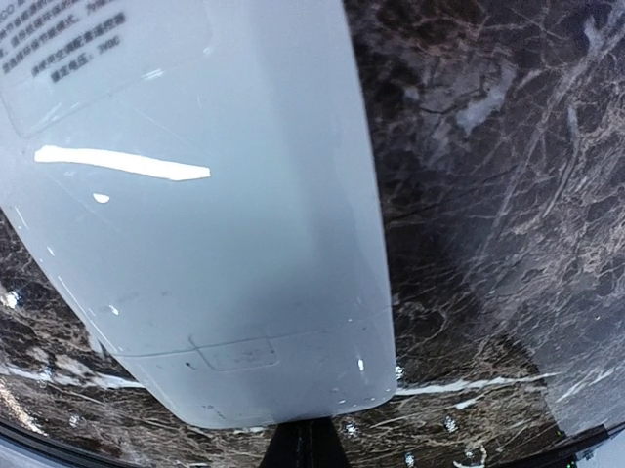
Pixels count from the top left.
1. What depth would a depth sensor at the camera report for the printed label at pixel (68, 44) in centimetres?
About 3.0 centimetres.
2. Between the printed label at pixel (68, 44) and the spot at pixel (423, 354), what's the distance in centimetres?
Roughly 10.1 centimetres.
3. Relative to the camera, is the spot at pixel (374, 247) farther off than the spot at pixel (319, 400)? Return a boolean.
false
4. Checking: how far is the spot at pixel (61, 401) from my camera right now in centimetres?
Somewhere near 9.9 centimetres.
